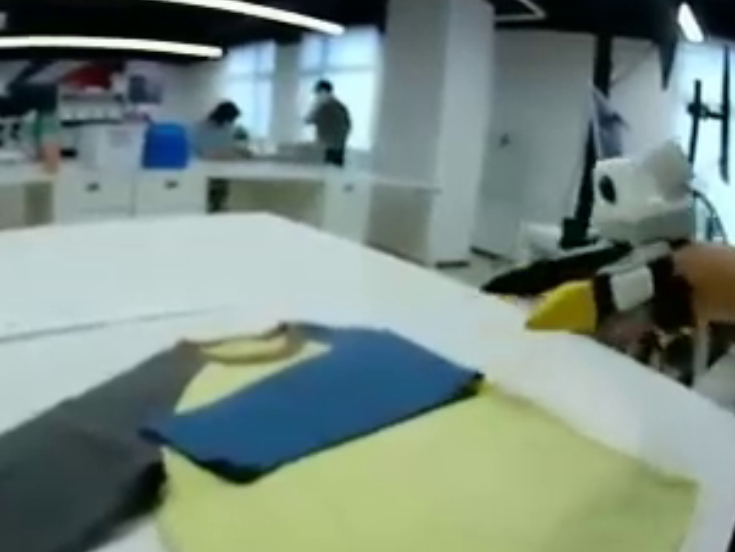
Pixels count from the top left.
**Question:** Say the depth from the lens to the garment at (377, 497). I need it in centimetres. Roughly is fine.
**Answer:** 30

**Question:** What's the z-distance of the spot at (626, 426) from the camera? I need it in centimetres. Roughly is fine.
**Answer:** 47

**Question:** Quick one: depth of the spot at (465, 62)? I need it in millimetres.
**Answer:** 4461

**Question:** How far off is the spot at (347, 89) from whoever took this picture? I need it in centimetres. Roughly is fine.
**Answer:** 549

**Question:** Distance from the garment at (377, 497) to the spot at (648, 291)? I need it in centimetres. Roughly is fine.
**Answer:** 23

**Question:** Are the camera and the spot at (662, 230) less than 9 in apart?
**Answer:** no

